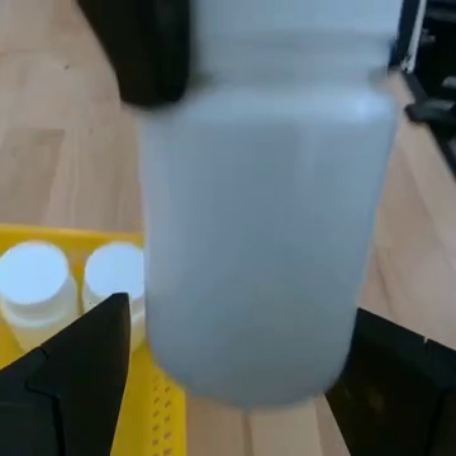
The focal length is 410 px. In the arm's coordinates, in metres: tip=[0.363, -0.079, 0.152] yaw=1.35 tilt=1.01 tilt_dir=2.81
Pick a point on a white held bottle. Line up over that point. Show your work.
White held bottle: at (267, 217)
Spot straight below the gripper: (213, 303)
Offset right in the image ~ -0.007 m (measured in the arm's xy plane; from this camera angle, the point appears right of the landing spot)
Offset up in the image ~ -0.017 m (measured in the arm's xy plane; from this camera angle, the point appears above the landing spot)
Image right, in the arm's axes = (cos(yaw), sin(yaw)) = (cos(1.35), sin(1.35)) = (0.219, 0.976)
Image up, in the arm's axes = (-sin(yaw), cos(yaw)) = (-0.976, 0.219)
Move = offset right * image right + offset up * image up = -0.007 * (0.219, 0.976) + (-0.017) * (-0.976, 0.219) = (0.015, -0.011) m
Target = tip + move = (0.363, -0.079) + (0.015, -0.011) = (0.378, -0.090) m
Length of the move = sqrt(0.015**2 + (-0.011)**2) = 0.019 m
Lined up before moving (within 0.02 m)? 0.019 < 0.02, so yes
